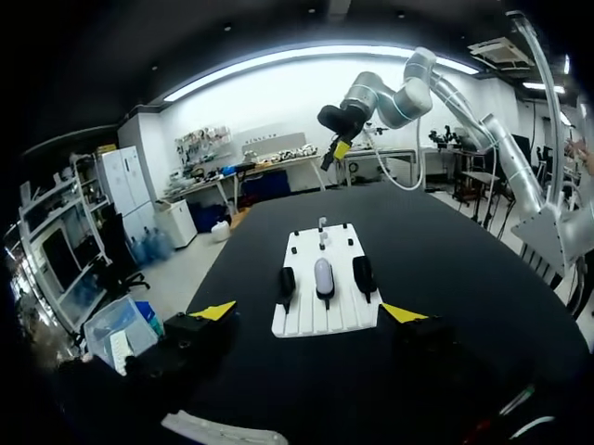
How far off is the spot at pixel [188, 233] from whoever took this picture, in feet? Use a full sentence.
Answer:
The spot at pixel [188, 233] appears at a camera distance of 8.2ft.
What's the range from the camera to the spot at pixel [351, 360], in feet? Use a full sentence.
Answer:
From where the picture was taken, the spot at pixel [351, 360] is about 0.6ft away.
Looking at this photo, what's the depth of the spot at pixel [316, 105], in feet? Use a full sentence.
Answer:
By my estimate, the spot at pixel [316, 105] is 8.7ft from the camera.
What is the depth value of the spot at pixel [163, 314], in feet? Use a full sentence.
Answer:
From the viewpoint of this photo, the spot at pixel [163, 314] is 4.2ft away.
